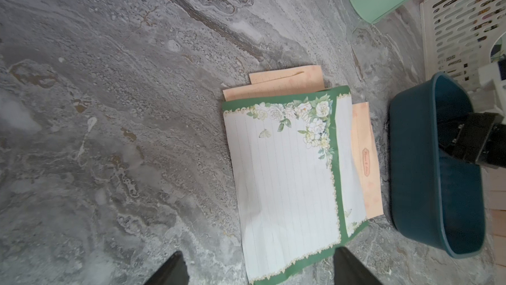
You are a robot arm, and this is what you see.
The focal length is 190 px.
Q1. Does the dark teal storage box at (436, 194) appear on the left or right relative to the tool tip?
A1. Confirmed: right.

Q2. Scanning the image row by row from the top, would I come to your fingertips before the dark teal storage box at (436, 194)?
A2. No.

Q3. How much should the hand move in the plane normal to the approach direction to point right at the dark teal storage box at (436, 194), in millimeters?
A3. Go 221 millimeters right and 69 millimeters down.

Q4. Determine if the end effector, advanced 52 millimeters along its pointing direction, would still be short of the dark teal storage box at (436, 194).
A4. Yes

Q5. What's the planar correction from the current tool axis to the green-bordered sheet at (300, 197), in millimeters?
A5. You'd move 41 millimeters right and 44 millimeters down.

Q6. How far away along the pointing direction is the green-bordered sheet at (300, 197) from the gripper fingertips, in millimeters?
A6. Roughly 91 millimeters.

